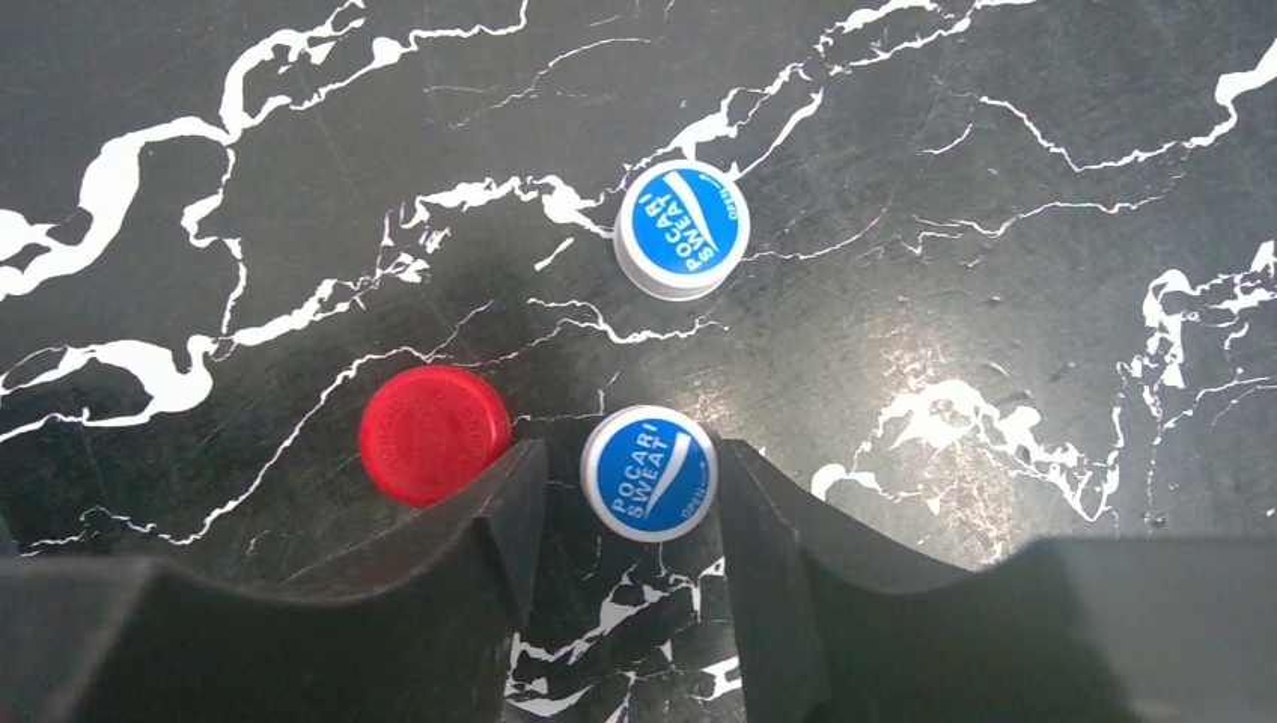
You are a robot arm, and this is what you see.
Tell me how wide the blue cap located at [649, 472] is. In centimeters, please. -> 3cm
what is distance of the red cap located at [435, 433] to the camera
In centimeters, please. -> 14cm
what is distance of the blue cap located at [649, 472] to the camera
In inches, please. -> 5in
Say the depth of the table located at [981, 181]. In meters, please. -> 0.17m
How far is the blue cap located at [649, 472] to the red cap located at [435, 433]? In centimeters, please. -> 5cm
